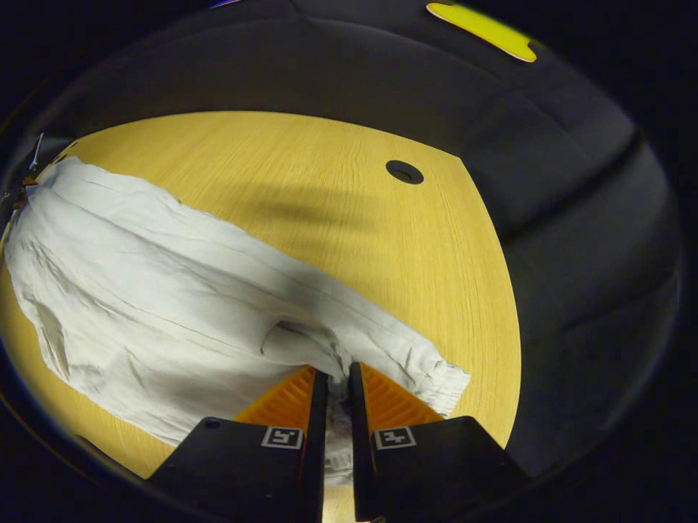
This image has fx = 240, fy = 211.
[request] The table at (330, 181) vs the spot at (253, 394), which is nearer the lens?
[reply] the spot at (253, 394)
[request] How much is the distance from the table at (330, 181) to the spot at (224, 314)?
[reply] approximately 7.7 inches
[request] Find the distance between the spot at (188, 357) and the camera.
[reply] approximately 4.5 inches
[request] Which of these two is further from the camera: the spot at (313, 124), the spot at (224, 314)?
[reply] the spot at (313, 124)
